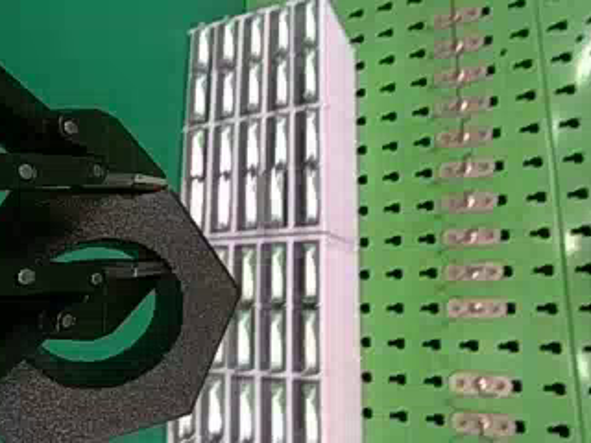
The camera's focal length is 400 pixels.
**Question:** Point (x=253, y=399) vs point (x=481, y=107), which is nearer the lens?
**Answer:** Point (x=253, y=399)

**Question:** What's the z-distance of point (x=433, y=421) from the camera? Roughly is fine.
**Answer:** 55 cm

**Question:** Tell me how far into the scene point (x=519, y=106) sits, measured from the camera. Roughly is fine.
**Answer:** 54 cm

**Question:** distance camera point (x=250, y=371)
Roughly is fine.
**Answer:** 48 cm

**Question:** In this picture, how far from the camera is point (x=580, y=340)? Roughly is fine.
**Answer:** 47 cm

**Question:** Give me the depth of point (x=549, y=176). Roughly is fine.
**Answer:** 51 cm

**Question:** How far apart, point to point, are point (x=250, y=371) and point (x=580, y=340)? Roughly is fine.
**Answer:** 41 cm

